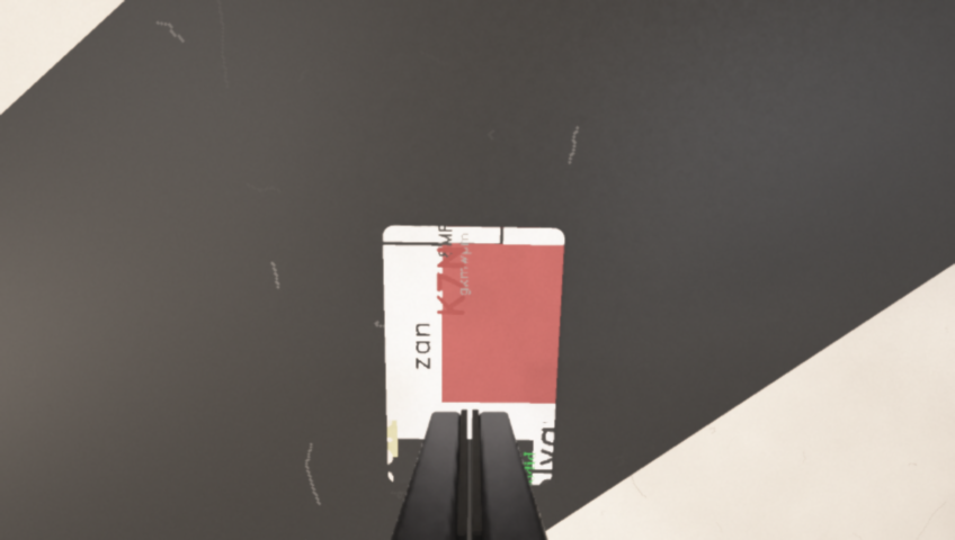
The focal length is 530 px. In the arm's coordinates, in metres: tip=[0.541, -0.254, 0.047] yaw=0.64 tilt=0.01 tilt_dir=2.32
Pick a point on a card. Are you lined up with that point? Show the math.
Card: at (472, 334)
Spot straight below the gripper: (470, 358)
Gap right in the picture ≈ 0.001 m
Gap up in the picture ≈ 0.008 m
Picture right, in the arm's axes = (cos(yaw), sin(yaw)) = (cos(0.64), sin(0.64)) = (0.802, 0.597)
Picture up, in the arm's axes = (-sin(yaw), cos(yaw)) = (-0.597, 0.802)
Move = gap right × picture right + gap up × picture up = 0.001 × (0.802, 0.597) + 0.008 × (-0.597, 0.802) = (-0.004, 0.007) m
New position = tip + move = (0.541, -0.254) + (-0.004, 0.007) = (0.537, -0.247) m
Distance to move = √((-0.004)² + 0.007²) = 0.008 m
Lined up (within 0.02 m)? 0.008 < 0.02, so yes
